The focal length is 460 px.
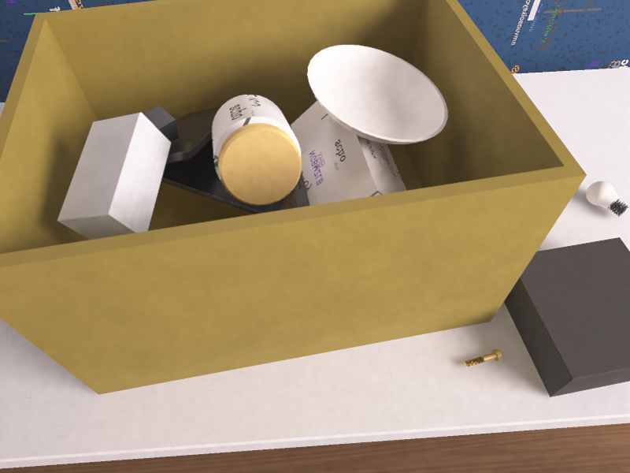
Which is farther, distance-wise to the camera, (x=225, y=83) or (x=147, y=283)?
(x=225, y=83)

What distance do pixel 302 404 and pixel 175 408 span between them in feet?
0.40

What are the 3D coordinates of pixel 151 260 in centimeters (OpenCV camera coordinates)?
(-10.3, 1.5, 28.8)

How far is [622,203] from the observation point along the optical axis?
540mm

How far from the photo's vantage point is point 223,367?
0.45 metres

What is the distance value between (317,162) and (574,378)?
295 mm

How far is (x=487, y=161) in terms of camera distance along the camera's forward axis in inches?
16.13

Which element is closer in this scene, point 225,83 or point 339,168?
point 339,168

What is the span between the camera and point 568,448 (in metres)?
1.16

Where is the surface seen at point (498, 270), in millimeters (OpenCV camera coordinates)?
(156, 29, 388)

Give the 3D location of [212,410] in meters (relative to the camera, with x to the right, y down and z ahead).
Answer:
(-0.097, 0.164, 0.431)

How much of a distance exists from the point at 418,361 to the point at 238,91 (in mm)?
362

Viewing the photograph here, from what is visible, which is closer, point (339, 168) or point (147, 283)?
point (147, 283)

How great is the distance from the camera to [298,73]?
53.3cm

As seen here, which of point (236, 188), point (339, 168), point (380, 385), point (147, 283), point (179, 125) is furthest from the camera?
point (179, 125)

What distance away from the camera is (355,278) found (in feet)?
1.16

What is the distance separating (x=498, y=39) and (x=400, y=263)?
2.399 feet

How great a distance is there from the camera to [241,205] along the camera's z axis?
48.6 centimetres

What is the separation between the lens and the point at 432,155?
1.758 ft

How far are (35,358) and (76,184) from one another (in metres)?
0.22

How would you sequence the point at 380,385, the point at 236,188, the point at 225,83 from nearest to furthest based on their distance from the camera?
the point at 236,188 < the point at 380,385 < the point at 225,83

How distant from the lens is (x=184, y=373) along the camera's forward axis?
0.44m

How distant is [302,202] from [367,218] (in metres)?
0.21
